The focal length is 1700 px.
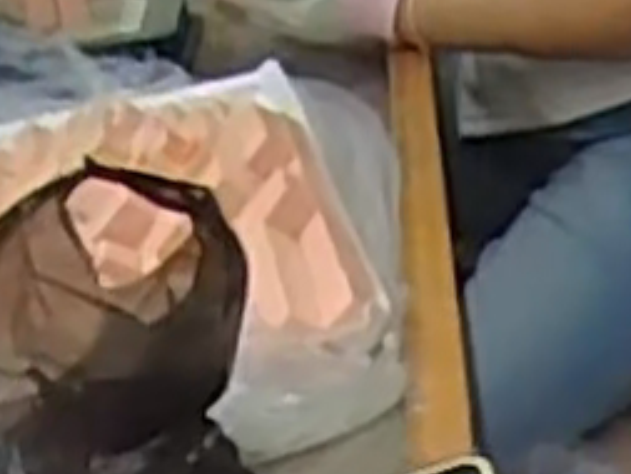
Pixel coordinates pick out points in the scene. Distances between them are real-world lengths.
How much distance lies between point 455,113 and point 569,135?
89 millimetres

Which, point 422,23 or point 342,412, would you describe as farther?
point 422,23

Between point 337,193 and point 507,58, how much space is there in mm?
277

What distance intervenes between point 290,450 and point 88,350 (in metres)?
0.126

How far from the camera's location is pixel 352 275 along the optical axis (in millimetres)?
875

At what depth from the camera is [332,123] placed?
1083mm

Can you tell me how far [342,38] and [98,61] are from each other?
0.176 m

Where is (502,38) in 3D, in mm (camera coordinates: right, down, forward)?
(130, -138, 1176)

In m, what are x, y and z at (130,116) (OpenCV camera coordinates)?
(-0.116, -0.077, 1.088)

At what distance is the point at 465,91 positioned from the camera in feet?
4.087

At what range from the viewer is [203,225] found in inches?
27.38

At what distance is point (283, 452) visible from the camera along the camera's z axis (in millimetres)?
783

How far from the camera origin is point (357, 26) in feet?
4.017

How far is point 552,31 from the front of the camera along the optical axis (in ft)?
3.849

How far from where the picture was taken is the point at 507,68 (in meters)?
1.208

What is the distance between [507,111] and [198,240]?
58.2 cm

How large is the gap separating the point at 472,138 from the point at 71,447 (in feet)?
2.087

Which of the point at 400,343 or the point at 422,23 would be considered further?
the point at 422,23

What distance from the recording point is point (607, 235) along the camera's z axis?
115.0 centimetres

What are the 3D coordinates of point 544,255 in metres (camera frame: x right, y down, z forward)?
(0.157, 0.013, 1.155)
